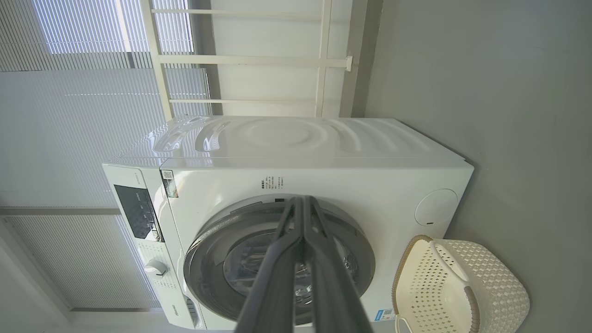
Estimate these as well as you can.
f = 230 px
the spot at pixel (548, 248)/the spot at pixel (338, 42) farther from lens: The spot at pixel (338, 42)
Euclidean the spot at pixel (282, 38)–the spot at pixel (262, 21): 115 mm
measured depth of the spot at pixel (282, 38): 1048 mm
